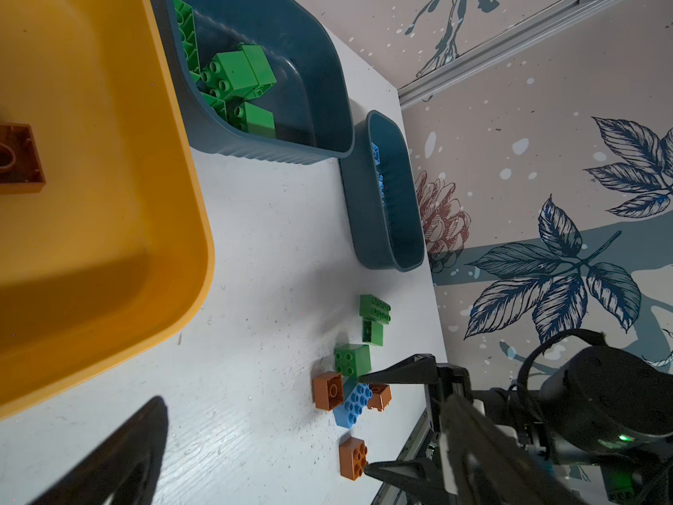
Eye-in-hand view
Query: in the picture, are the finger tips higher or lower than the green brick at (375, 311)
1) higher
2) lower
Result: 2
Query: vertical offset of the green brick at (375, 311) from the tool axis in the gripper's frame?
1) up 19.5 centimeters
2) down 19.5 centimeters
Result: 2
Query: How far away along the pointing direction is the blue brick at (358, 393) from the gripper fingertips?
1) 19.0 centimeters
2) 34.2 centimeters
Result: 1
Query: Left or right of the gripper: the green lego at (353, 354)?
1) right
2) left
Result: 1
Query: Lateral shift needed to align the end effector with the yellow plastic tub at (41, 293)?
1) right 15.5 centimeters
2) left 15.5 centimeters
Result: 2
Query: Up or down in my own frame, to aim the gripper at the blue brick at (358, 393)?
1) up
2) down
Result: 2
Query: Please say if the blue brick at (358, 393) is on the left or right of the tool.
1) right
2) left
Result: 1
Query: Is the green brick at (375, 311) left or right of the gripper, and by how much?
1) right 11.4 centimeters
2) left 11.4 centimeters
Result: 1
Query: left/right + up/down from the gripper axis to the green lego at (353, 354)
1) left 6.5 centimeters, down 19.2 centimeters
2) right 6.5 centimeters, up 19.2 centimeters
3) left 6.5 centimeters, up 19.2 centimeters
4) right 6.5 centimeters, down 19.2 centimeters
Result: 4
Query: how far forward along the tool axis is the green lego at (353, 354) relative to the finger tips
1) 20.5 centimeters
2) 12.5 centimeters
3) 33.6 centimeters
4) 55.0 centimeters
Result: 1
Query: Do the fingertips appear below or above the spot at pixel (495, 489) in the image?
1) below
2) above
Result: 2
